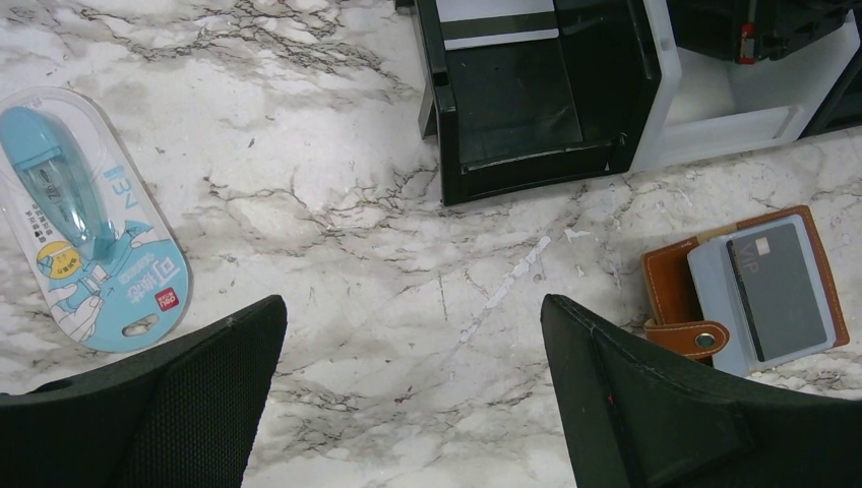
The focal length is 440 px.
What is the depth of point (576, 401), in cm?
11.6
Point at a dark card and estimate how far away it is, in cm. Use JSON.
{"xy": [767, 261], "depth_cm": 29.9}
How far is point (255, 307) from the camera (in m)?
0.13
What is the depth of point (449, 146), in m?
0.23
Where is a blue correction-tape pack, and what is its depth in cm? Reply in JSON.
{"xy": [103, 254], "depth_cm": 26.0}
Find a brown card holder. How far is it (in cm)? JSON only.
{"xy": [686, 334], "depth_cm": 24.5}
